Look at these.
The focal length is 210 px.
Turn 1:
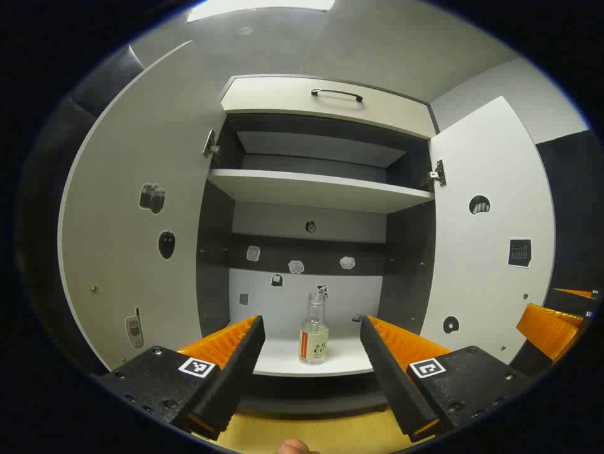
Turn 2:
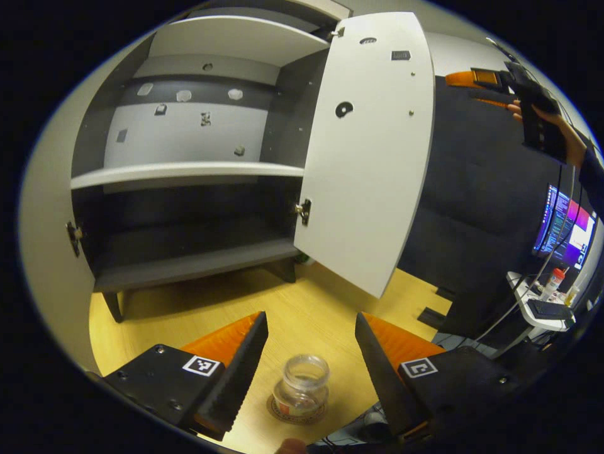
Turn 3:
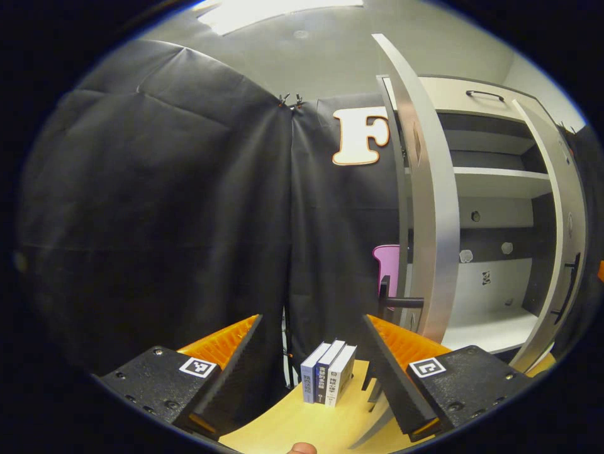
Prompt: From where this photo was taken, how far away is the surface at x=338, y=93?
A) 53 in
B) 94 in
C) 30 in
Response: C)

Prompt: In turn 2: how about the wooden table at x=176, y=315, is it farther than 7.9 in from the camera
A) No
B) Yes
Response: B)

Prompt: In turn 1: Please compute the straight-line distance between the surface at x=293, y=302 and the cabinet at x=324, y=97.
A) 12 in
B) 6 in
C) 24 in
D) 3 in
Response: C)

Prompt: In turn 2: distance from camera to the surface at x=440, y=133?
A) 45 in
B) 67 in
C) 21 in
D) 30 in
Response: D)

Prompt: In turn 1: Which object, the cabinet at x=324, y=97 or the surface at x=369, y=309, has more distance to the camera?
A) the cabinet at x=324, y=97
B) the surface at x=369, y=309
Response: B)

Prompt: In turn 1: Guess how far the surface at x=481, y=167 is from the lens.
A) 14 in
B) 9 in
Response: B)

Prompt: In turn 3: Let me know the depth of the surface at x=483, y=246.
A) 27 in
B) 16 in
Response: B)

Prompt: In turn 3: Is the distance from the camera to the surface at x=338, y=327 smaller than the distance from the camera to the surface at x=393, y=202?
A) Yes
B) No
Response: B)

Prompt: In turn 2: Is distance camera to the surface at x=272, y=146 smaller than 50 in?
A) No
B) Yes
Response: B)

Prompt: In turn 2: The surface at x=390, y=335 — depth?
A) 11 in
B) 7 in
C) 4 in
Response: C)

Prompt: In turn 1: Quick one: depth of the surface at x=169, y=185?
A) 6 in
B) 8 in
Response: B)

